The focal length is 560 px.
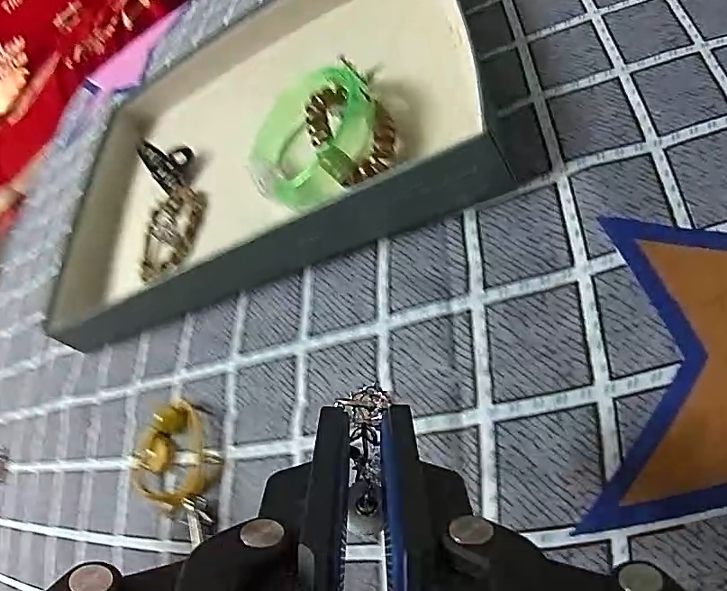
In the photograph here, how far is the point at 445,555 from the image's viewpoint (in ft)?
0.24

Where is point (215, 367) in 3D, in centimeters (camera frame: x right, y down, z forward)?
(-7.1, 3.5, 25.9)

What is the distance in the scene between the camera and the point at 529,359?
0.18 m

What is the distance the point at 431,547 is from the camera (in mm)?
74

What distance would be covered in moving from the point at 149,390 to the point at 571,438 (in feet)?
0.71

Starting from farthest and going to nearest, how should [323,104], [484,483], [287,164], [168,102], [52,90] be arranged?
1. [52,90]
2. [168,102]
3. [287,164]
4. [323,104]
5. [484,483]

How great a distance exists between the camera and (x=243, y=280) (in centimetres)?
25.8

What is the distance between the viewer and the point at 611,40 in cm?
21.2

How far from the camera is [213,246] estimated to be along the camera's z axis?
29.7cm

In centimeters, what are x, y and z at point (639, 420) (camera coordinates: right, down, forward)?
(8.4, 3.8, 15.1)

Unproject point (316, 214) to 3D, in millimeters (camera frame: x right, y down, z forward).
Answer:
(-18, -32, 216)

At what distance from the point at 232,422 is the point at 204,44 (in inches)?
11.01

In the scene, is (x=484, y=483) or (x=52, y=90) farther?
(x=52, y=90)

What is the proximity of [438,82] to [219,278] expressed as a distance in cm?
14.3

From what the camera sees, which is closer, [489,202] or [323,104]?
[489,202]

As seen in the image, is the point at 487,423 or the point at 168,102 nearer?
the point at 487,423

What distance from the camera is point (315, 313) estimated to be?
23.9cm

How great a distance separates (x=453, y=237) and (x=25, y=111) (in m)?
1.47

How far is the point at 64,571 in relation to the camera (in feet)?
0.86

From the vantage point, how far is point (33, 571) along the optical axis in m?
0.28

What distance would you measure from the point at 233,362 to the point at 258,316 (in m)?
0.02

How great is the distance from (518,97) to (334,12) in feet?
0.59

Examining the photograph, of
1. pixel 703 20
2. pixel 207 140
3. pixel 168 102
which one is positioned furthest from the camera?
pixel 168 102
